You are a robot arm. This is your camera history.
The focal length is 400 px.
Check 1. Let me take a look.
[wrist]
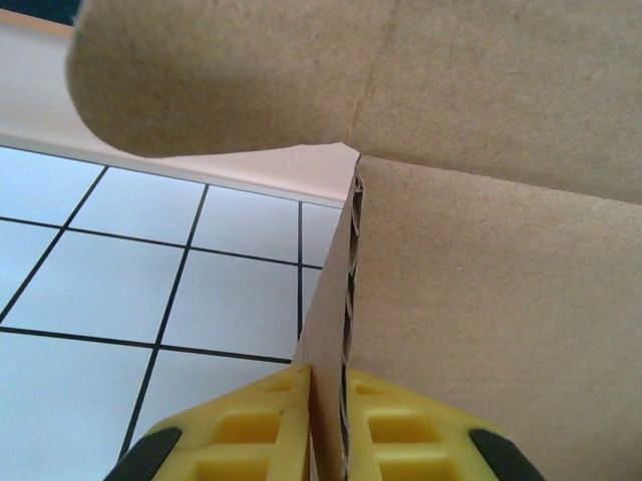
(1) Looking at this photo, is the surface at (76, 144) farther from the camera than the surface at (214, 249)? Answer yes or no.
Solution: Yes.
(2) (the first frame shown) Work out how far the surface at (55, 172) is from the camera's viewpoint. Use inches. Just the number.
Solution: 14.6
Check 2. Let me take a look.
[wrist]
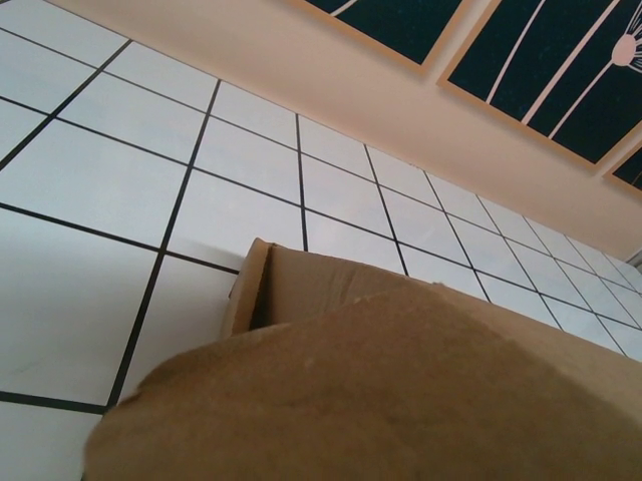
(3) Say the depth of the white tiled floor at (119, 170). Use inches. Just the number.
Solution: 10.8
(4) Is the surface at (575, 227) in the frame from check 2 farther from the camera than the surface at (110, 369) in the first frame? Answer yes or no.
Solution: Yes.
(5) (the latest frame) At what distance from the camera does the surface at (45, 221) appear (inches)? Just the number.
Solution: 8.6
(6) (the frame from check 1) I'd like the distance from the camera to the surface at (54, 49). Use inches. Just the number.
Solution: 14.5
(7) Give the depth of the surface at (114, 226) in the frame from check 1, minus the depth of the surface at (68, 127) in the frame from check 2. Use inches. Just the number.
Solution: 2.3
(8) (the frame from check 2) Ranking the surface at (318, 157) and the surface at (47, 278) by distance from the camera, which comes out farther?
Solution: surface at (318, 157)
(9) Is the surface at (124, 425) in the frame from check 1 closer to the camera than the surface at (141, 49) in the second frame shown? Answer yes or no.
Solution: Yes.
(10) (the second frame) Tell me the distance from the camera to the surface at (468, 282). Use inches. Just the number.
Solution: 15.6
